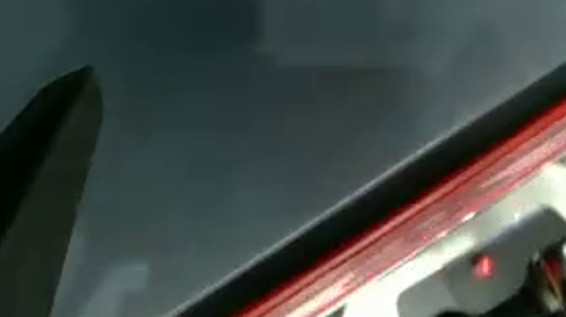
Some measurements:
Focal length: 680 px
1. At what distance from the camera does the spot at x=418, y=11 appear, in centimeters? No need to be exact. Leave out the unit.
18
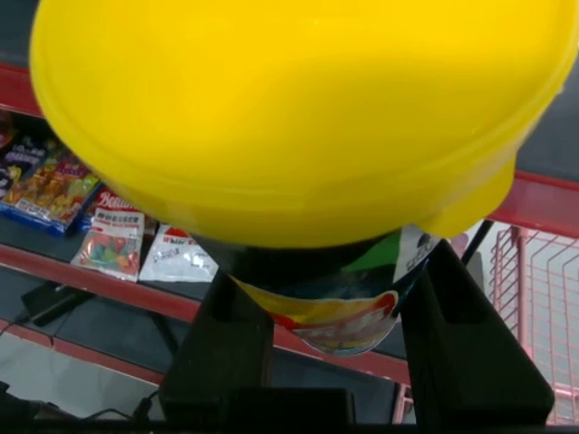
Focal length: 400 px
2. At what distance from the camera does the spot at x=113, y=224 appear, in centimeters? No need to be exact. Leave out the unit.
71
